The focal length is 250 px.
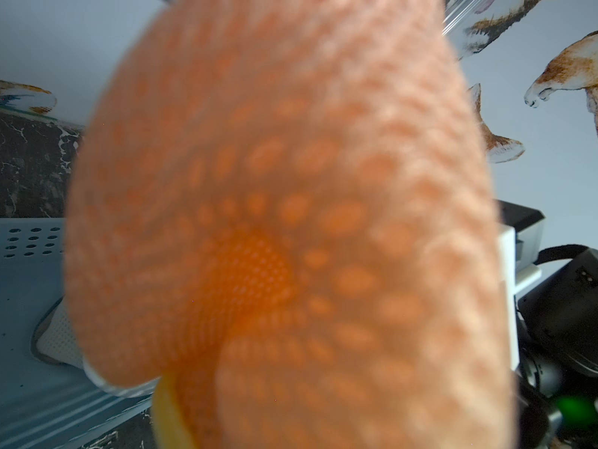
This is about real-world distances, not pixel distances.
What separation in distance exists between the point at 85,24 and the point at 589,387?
689 millimetres

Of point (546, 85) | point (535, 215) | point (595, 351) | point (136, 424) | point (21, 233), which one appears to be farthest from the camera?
point (546, 85)

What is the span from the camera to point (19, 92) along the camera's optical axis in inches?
16.01

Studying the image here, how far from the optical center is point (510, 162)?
1.866ft

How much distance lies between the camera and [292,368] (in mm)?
58

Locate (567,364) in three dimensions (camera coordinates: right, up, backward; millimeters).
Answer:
(202, -98, -180)

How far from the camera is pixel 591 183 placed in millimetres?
489

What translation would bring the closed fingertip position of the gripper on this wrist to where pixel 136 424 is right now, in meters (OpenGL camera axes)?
(-0.198, -0.176, -0.219)

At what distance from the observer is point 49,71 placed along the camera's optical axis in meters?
0.40

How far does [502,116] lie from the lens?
57.8 centimetres

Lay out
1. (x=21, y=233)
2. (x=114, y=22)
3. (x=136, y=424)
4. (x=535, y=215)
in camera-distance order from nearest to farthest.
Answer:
(x=535, y=215)
(x=21, y=233)
(x=136, y=424)
(x=114, y=22)

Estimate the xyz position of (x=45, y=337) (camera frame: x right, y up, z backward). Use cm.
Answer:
(-28.5, -11.9, -29.9)

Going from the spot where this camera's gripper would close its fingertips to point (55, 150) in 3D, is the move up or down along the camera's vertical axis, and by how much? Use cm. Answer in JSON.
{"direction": "up", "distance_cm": 15.9}

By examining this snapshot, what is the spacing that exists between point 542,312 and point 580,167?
543mm

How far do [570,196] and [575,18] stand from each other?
14.16 inches

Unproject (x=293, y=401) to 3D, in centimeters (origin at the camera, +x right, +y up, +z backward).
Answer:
(-0.1, -3.7, -5.7)

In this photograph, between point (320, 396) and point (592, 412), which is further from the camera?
point (592, 412)

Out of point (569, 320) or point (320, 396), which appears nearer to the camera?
point (320, 396)

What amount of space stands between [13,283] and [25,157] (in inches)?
7.40

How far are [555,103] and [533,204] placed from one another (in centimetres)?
21.2

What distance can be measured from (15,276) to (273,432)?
404 millimetres

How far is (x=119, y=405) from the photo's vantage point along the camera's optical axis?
1.025 feet

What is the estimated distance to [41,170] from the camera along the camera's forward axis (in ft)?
1.27

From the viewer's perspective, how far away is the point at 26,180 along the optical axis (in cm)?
36.8

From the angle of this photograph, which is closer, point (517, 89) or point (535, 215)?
point (535, 215)

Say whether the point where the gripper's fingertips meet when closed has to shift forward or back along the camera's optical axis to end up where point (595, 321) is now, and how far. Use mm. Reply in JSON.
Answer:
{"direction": "forward", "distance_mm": 65}

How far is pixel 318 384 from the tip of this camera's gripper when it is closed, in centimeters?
4.4
